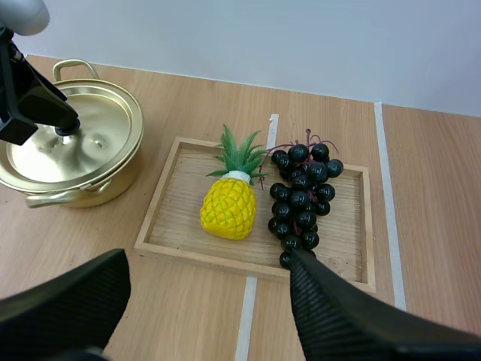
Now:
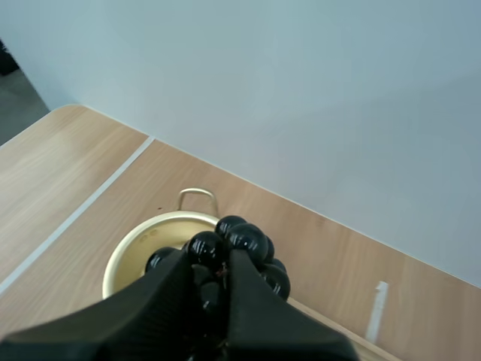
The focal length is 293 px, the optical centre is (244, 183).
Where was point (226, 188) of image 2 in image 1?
[115, 80]
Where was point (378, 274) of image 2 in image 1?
[269, 110]
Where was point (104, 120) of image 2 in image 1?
out of view
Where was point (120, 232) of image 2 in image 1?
hidden
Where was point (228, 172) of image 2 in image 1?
[115, 67]
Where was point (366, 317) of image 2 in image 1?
[263, 141]
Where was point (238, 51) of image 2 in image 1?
out of view
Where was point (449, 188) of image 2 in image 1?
out of view
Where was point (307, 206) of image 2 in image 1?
[196, 75]
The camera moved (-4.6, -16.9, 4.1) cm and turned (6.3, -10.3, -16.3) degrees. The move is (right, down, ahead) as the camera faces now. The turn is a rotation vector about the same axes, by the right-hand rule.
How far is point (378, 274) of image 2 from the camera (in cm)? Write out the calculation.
Same point in image 1: (269, 110)
Lens distortion: small
Without the rotation = (269, 110) rotated by (-6.3, 10.3, 16.3) degrees = (337, 159)
Disparity in y = 159 - 274 = -115 px
Pixels from centre = 159 - 183 = -24 px
Depth = (focal length × move down - pixels from centre × move ahead) / disparity = (293 × (-16.9) - (-24) × 4.1) / (-115) = (-4951.7 - (-98.4)) / (-115) = -4853.3 / (-115) = 42.2 cm
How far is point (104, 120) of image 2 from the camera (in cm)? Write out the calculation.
Same point in image 1: out of view, so can't triangulate
Depth ≈ 57.9 cm
